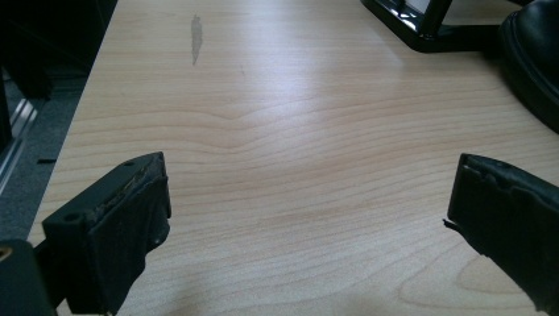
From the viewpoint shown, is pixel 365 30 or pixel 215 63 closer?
pixel 215 63

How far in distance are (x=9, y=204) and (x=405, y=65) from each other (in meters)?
0.982

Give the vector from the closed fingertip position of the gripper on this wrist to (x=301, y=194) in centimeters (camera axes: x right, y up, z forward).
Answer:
(0.1, -1.1, 3.0)

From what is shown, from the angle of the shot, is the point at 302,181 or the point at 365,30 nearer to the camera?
the point at 302,181

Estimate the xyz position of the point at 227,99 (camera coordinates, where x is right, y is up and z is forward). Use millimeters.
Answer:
(-35, 39, 190)

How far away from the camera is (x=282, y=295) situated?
110mm

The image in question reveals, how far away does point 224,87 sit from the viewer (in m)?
0.199

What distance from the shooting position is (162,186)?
0.276 feet

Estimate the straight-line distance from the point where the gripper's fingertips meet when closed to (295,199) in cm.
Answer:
3.0

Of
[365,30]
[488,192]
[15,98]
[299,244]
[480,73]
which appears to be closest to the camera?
[488,192]

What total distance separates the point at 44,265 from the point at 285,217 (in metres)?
0.092

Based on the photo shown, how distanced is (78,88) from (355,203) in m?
1.257

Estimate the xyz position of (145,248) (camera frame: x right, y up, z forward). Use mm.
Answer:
(-37, -25, 78)

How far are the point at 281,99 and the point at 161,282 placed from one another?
13.1 centimetres

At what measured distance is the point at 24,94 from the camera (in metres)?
1.008

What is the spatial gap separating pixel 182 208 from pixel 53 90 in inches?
49.21

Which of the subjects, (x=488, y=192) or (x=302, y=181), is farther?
(x=302, y=181)

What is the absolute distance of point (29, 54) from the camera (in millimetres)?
945

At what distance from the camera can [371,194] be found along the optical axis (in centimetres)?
14.8

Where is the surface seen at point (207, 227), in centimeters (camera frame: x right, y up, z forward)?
(-3.2, -3.1, 12.7)

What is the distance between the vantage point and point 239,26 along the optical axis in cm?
26.5

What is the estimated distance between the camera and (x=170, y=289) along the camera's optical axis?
108 mm

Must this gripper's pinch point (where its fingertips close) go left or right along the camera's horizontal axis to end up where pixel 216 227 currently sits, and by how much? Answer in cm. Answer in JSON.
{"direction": "left", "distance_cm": 3.8}

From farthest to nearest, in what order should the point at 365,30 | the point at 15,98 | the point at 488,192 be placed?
the point at 15,98, the point at 365,30, the point at 488,192

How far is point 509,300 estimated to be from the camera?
4.58 inches

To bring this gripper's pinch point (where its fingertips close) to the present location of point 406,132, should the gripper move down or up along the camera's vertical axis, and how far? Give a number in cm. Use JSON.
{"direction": "up", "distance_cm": 2.4}

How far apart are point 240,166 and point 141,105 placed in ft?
0.262
